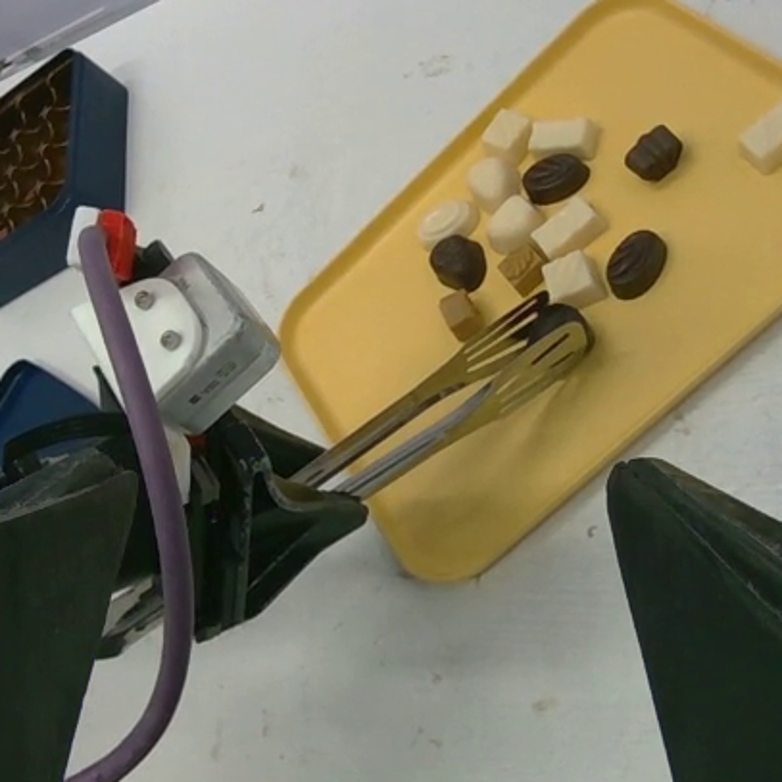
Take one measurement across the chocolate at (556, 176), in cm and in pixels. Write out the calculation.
Actual size ~ 3.4 cm
Edge pixels: (527, 191), (584, 163)
Size in the image = sqrt((584 - 527)**2 + (191 - 163)**2) = 64 px
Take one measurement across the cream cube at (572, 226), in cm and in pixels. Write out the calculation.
Actual size ~ 3.3 cm
Edge pixels: (543, 253), (592, 210)
Size in the image = sqrt((592 - 543)**2 + (253 - 210)**2) = 65 px
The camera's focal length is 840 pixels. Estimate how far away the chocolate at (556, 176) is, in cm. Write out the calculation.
Depth = focal length * actual size / size in the image = 840 * 3.4 / 64 = 44.6 cm
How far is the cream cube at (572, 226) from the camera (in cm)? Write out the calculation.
Depth = focal length * actual size / size in the image = 840 * 3.3 / 65 = 42.6 cm
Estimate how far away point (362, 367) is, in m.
0.499
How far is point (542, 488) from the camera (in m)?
0.409
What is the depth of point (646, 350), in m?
0.405
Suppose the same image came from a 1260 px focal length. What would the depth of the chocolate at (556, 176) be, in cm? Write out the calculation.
Depth = focal length * actual size / size in the image = 1260 * 3.4 / 64 = 66.9 cm
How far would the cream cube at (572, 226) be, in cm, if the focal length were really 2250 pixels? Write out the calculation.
Depth = focal length * actual size / size in the image = 2250 * 3.3 / 65 = 114.2 cm
